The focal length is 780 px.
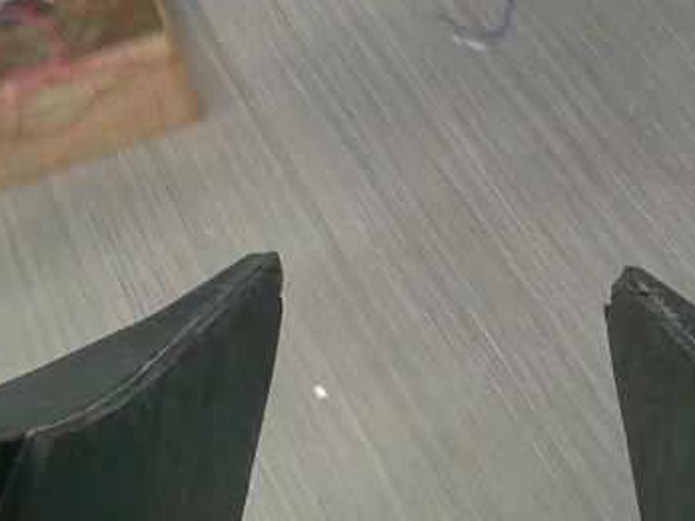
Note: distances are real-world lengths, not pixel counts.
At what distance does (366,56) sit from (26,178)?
0.710 feet

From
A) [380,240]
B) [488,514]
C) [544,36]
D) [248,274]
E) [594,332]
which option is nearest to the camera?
[248,274]

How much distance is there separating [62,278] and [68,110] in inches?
4.35

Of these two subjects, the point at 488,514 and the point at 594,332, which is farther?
the point at 594,332

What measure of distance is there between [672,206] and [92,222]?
1.106 feet

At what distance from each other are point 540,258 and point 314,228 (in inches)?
5.13

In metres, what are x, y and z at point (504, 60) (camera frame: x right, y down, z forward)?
(0.101, -0.128, 0.487)

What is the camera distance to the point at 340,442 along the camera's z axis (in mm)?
411

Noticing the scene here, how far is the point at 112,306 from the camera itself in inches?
17.82

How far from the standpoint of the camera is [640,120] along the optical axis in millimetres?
461

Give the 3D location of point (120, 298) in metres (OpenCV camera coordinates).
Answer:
(-0.123, 0.020, 0.454)

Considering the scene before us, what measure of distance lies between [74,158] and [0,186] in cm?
4.4

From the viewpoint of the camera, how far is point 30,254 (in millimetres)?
470

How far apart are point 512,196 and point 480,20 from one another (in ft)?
0.430

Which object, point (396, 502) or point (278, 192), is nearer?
point (396, 502)

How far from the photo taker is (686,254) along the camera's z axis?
1.398 feet

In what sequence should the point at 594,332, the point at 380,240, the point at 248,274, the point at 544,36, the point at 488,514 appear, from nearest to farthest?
the point at 248,274, the point at 488,514, the point at 594,332, the point at 380,240, the point at 544,36

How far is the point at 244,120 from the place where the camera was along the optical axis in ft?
1.606

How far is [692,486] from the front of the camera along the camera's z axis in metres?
0.097

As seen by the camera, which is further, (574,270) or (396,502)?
(574,270)

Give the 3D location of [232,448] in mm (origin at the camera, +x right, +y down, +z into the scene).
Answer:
(-17, 28, 126)

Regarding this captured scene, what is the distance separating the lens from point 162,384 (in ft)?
0.318

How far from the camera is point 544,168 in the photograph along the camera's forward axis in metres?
0.456
